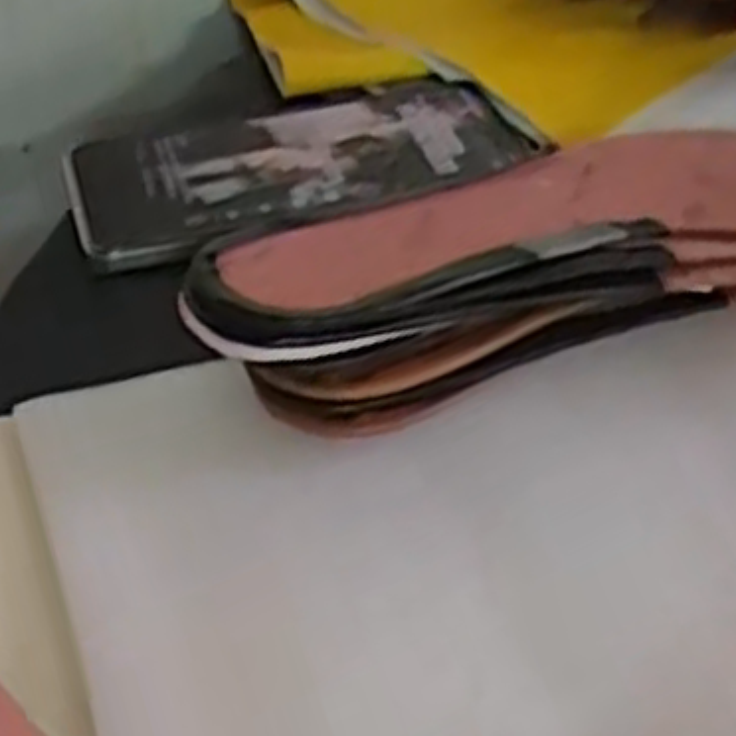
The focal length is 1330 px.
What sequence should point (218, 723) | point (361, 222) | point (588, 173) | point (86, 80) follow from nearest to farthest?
1. point (218, 723)
2. point (361, 222)
3. point (588, 173)
4. point (86, 80)

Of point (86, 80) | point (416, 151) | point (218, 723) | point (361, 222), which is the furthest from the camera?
point (86, 80)

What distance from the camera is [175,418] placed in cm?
37.9

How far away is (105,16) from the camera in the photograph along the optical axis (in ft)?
1.946

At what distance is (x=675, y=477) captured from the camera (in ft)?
1.203

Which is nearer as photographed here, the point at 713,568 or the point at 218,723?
the point at 218,723

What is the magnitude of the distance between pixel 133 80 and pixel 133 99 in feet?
0.035

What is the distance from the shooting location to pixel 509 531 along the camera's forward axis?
1.143ft

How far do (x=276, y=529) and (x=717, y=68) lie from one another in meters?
0.298

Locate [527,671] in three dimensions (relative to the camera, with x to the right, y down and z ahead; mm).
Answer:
(37, 72, 320)

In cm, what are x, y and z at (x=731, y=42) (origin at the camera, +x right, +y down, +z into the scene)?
(14.8, -13.3, 54.9)

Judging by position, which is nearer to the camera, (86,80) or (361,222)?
(361,222)

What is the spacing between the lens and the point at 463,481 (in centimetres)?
36.0

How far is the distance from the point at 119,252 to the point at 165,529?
12.6 cm

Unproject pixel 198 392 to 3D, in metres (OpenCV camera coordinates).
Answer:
(-0.049, 0.007, 0.385)

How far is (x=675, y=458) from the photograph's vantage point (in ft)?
1.221

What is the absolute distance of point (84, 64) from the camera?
60.1cm

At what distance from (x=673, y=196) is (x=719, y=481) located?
0.100 meters

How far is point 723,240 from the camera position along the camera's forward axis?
1.320 ft

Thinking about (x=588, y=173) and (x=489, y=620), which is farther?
(x=588, y=173)

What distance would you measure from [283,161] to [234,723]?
22.6 cm

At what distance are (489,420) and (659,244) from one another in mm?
76

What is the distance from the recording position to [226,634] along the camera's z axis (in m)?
0.329
